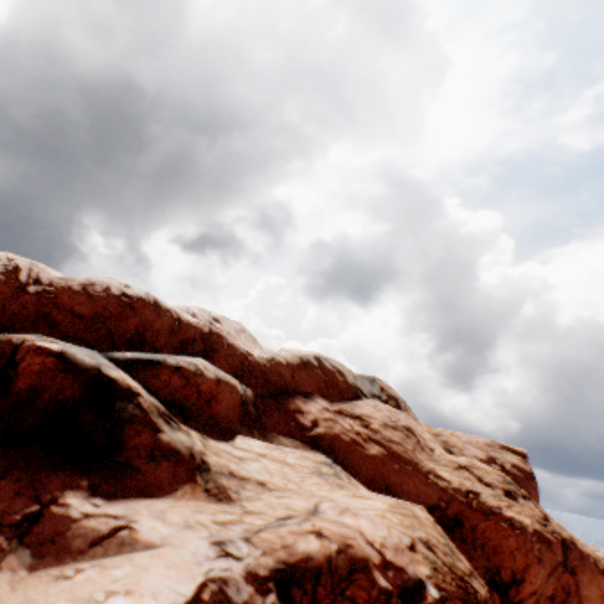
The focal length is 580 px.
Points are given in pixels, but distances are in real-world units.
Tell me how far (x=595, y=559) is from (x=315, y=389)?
19062mm

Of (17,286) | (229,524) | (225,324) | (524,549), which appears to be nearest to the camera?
(229,524)

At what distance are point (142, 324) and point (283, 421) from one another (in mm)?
8892

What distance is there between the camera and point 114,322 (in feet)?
90.1

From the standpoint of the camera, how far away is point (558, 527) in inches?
1376

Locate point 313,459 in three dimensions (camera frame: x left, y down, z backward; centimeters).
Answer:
(-43, 756, -2760)

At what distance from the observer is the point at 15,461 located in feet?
60.4

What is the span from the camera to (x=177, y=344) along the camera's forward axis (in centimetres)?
2917

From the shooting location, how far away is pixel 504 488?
34.7 metres

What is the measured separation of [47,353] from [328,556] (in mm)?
12442

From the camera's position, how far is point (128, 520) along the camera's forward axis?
17.2 metres

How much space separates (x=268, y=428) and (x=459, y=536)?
10.8m

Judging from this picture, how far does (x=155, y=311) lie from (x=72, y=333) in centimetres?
418

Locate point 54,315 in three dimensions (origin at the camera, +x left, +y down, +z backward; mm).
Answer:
(12052, 731, -26787)

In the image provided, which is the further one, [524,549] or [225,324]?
[225,324]

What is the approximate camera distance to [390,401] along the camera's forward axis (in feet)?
125

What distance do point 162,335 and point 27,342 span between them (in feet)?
27.5

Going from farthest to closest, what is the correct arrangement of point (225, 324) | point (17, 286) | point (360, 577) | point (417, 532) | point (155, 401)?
point (225, 324)
point (17, 286)
point (155, 401)
point (417, 532)
point (360, 577)

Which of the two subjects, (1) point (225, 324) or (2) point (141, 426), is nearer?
(2) point (141, 426)

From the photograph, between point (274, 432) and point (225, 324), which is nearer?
point (274, 432)

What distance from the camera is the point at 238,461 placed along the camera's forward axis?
22.9m

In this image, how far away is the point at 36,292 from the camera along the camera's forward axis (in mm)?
27440

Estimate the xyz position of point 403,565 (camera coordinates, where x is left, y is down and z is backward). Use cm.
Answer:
(-304, 818, -1820)
